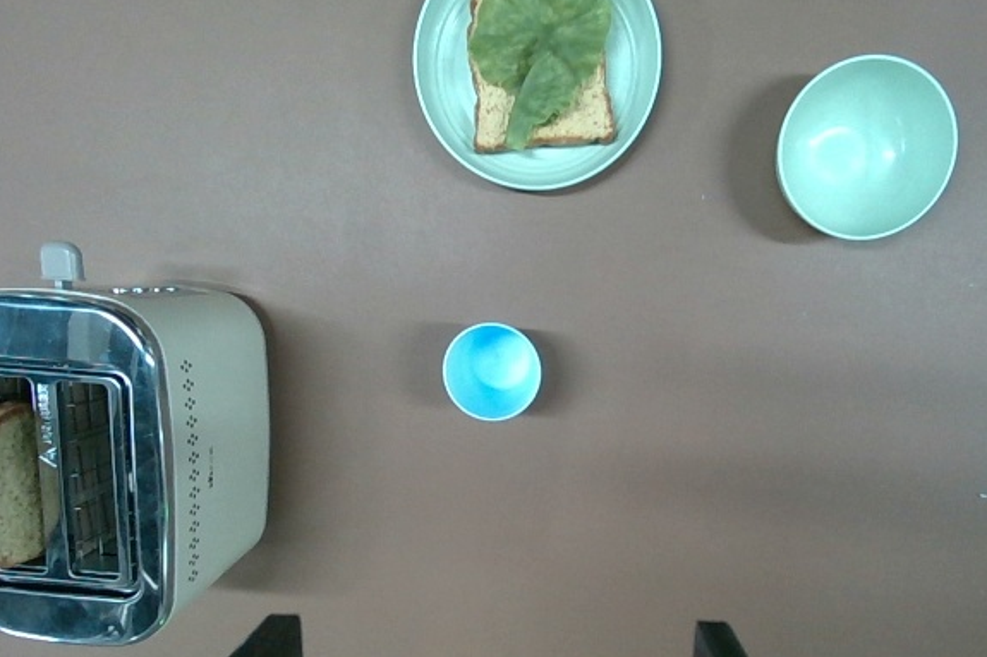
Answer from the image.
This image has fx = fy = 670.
<question>Where should a highlight box go to cover the pale green bowl at column 869, row 132, right or left?</question>
<answer>right</answer>
<question>Would pulling the pale green bowl at column 869, row 132 to the right bring it closer to the centre of the photo?</question>
<answer>no</answer>
